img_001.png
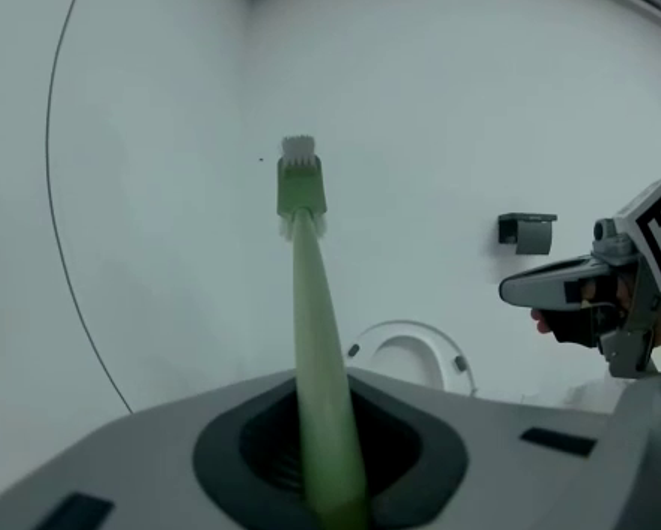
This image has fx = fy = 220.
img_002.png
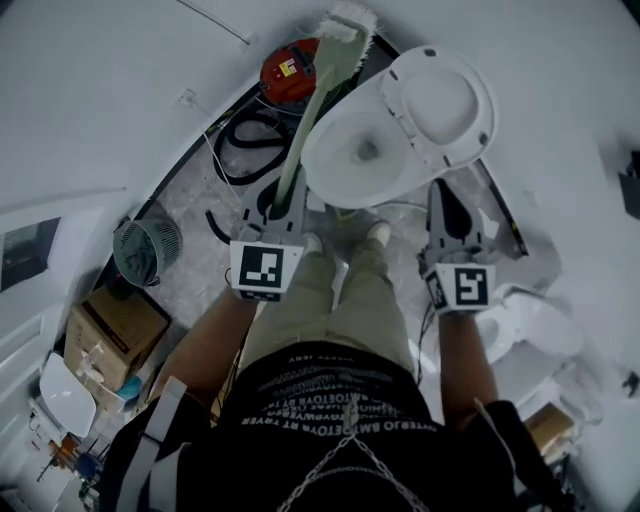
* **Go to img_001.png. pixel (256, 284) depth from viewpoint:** 37.5 in
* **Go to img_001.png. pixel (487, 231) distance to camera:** 26.8 in
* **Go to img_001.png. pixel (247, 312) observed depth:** 36.6 in
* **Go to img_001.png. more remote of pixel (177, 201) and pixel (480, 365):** pixel (480, 365)
